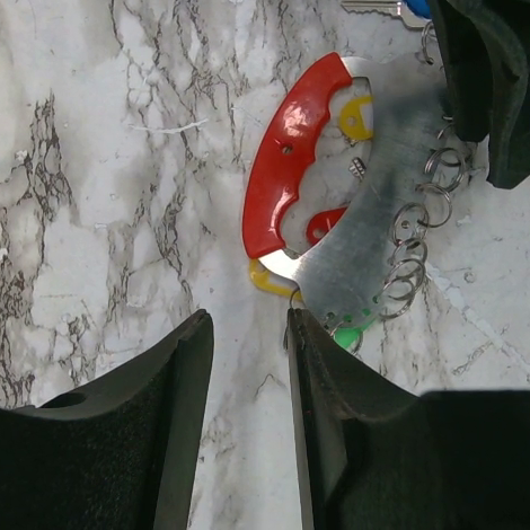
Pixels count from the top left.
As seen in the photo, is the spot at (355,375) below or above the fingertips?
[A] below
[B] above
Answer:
A
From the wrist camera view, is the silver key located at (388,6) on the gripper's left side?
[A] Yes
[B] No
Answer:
B
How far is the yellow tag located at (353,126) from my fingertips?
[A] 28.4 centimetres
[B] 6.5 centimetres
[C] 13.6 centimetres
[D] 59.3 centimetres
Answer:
C
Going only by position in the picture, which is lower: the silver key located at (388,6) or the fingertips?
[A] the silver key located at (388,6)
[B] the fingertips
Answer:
B
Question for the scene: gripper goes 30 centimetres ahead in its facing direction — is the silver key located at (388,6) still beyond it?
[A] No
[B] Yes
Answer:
A
